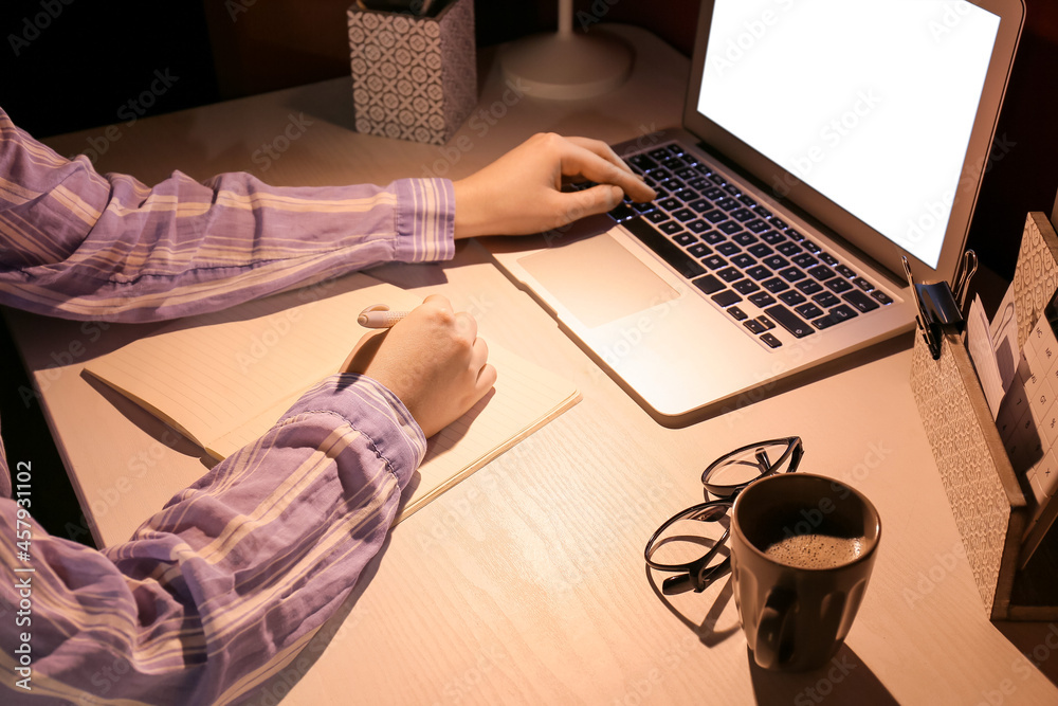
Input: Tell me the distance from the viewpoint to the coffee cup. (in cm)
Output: Around 57.8cm
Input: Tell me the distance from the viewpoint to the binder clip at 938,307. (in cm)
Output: Around 68.8cm
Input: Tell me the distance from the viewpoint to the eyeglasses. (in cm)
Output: Around 68.4cm
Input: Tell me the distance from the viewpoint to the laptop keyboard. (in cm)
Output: Around 83.9cm
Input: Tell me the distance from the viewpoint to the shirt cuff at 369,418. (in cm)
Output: Around 68.7cm
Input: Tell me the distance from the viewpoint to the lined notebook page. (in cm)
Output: Around 77.3cm
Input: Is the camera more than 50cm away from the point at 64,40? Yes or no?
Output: Yes
